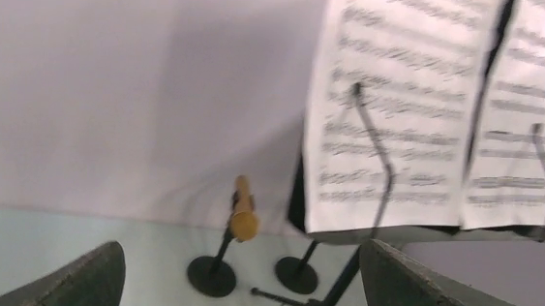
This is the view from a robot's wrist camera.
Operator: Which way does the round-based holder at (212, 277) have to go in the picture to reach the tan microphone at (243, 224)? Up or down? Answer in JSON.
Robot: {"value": "up"}
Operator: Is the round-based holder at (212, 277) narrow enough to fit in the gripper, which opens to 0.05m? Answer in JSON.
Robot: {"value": false}
